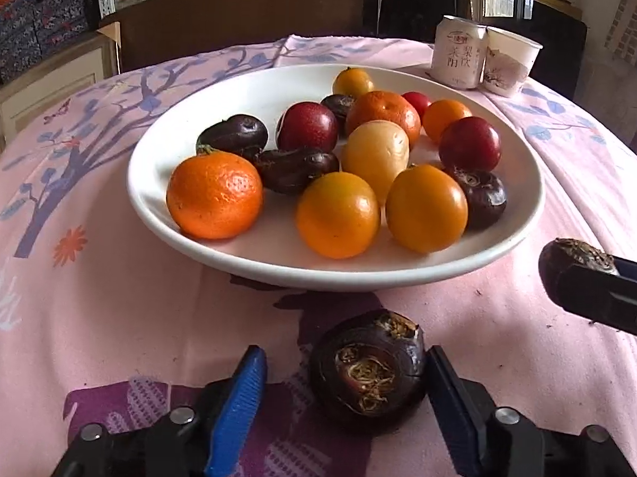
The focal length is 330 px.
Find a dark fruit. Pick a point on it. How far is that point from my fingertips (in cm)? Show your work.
Where the fingertips would meet: pixel (344, 356), depth ≈ 13.1 cm
Dark fruit: pixel (365, 371), depth ≈ 10.4 cm
Forward = object depth - fingertip depth = 10.4 - 13.1 = -2.7 cm
Right of the fingertips ≈ 0.7 cm
Down from the fingertips ≈ -0.2 cm
Straight-line distance = sqrt(forward^2 + right^2 + down^2) = sqrt((-2.7)^2 + 0.7^2 + (-0.2)^2) = 2.8 cm
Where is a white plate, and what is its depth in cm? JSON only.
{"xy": [262, 94], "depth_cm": 24.5}
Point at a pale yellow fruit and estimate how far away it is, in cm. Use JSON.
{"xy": [374, 154], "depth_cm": 14.5}
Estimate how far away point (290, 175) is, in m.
0.14
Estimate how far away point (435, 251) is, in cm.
13.9
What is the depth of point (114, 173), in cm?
20.1
